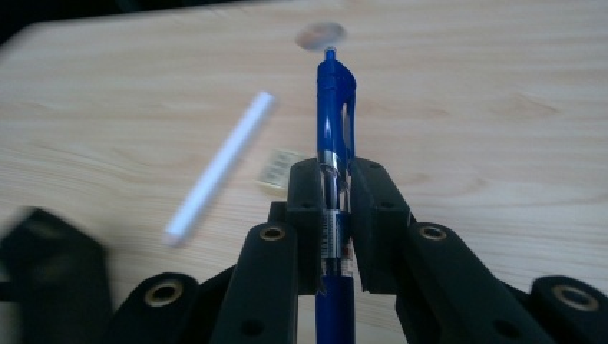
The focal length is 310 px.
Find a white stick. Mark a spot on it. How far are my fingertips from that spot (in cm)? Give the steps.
Where the fingertips would meet: at (328, 189), depth ≈ 11.2 cm
White stick: at (220, 166), depth ≈ 23.4 cm
Forward = object depth - fingertip depth = 23.4 - 11.2 = 12.2 cm
Right of the fingertips ≈ -7.1 cm
Down from the fingertips ≈ -1.0 cm
Straight-line distance = √(forward² + right² + down²) = √(12.2² + (-7.1)² + (-1.0)²) = 14.2 cm
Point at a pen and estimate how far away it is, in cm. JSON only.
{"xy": [336, 92], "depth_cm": 10.7}
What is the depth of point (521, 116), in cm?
20.9
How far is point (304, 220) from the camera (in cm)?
7.6
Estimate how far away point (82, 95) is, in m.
0.369
